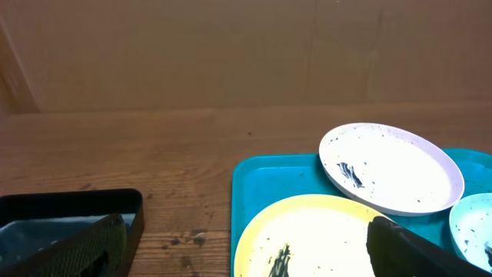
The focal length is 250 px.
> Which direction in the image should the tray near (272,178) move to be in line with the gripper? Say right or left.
Left
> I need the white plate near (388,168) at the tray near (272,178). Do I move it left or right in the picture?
Left
